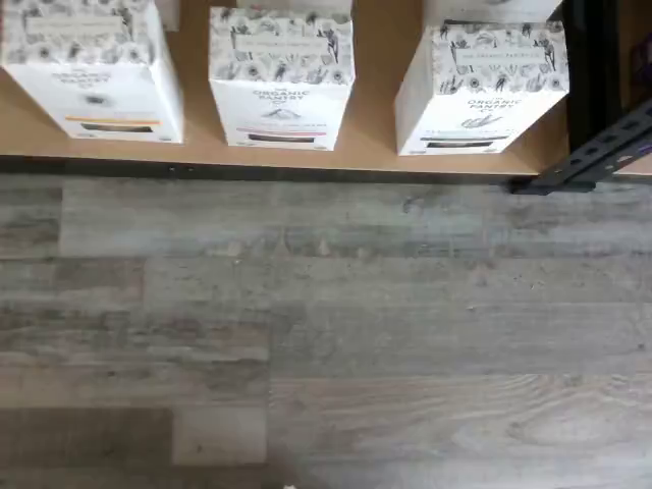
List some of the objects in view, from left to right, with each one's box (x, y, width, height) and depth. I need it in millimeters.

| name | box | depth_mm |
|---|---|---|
| white patterned box | [2, 0, 181, 143] | 518 |
| white patterned box | [209, 8, 146, 143] | 518 |
| white patterned box | [395, 22, 174, 133] | 527 |

